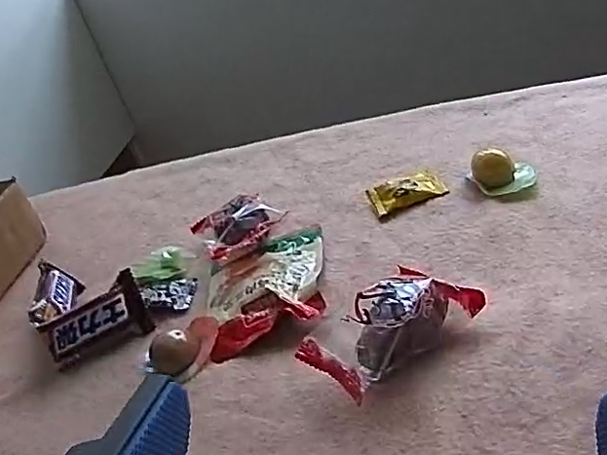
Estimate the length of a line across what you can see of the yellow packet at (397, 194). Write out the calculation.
Real span: about 5.0 cm
Edge pixels: (369, 207), (439, 176)
Span in the image = sqrt((439 - 369)^2 + (207 - 176)^2) = 77 px
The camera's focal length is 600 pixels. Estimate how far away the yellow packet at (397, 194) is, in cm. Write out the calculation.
Depth = focal length * real span / span in the image = 600 * 5.0 / 77 = 39.0 cm
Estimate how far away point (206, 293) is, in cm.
36.5
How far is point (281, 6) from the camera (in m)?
0.861
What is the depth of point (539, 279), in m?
0.296
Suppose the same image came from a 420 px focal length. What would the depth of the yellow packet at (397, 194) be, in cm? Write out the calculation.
Depth = focal length * real span / span in the image = 420 * 5.0 / 77 = 27.3 cm
